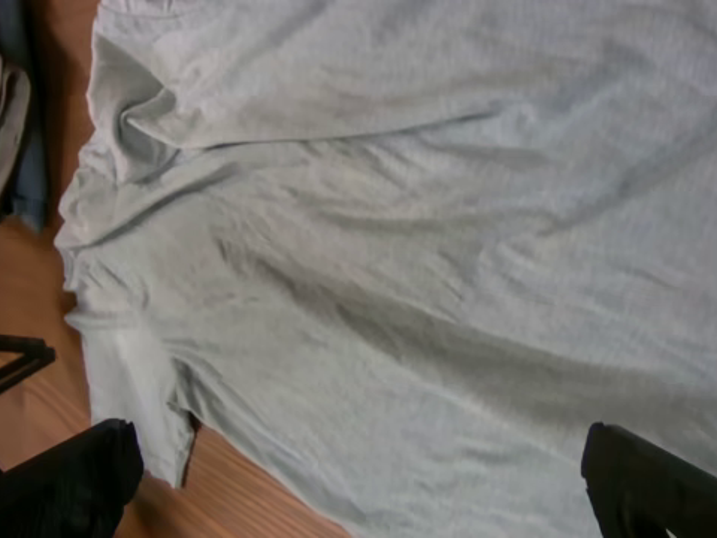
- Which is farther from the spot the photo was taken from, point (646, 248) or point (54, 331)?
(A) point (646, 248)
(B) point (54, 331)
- (B) point (54, 331)
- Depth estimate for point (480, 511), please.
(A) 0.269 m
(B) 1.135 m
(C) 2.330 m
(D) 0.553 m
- (A) 0.269 m
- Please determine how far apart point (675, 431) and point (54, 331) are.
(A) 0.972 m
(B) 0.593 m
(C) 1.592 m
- (B) 0.593 m
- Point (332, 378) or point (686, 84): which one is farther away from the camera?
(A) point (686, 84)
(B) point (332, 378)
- (B) point (332, 378)
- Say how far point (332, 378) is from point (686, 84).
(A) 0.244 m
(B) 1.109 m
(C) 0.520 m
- (A) 0.244 m
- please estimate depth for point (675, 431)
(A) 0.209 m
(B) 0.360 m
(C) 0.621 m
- (A) 0.209 m
